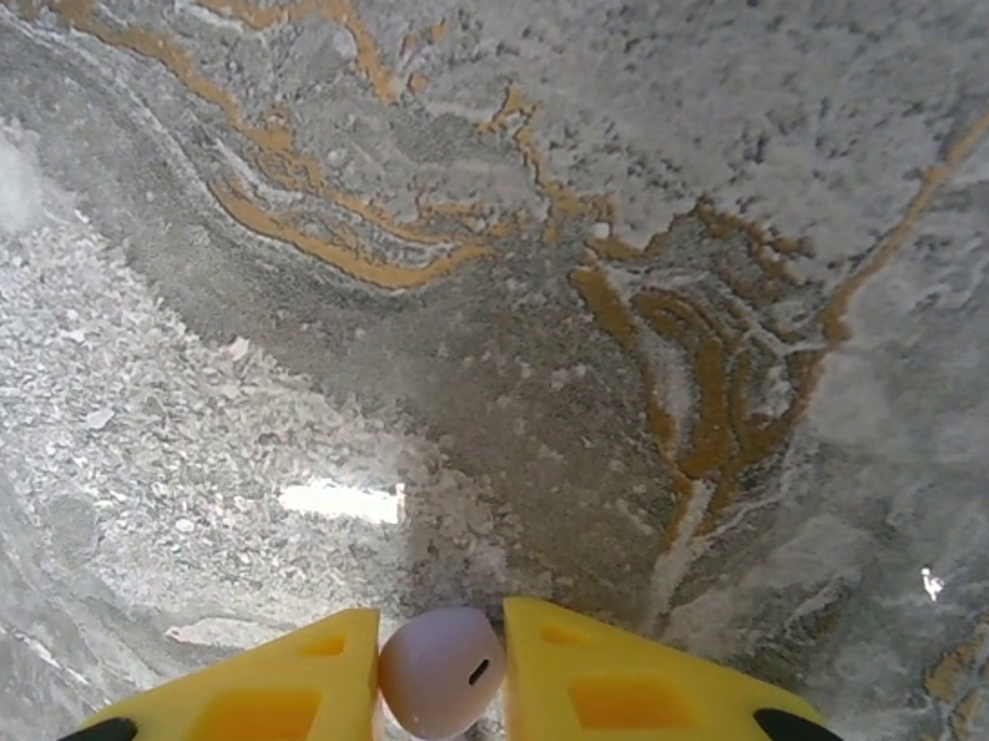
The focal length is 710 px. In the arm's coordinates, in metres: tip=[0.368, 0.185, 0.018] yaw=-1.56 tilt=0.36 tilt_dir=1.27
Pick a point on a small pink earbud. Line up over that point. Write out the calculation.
Small pink earbud: at (442, 664)
Going straight down, the gripper lands at: (443, 638)
Offset right in the image: about 0.003 m
Offset up in the image: about 0.002 m
Image right, in the arm's axes = (cos(yaw), sin(yaw)) = (cos(-1.56), sin(-1.56)) = (0.011, -1.000)
Image up, in the arm's axes = (-sin(yaw), cos(yaw)) = (1.000, 0.011)
Move = offset right * image right + offset up * image up = 0.003 * (0.011, -1.000) + 0.002 * (1.000, 0.011) = (0.002, -0.003) m
Goal = tip + move = (0.368, 0.185) + (0.002, -0.003) = (0.370, 0.182) m
Distance to move = sqrt(0.002^2 + (-0.003)^2) = 0.004 m
Lined up already (within 0.02 m)? 0.004 < 0.02, so yes
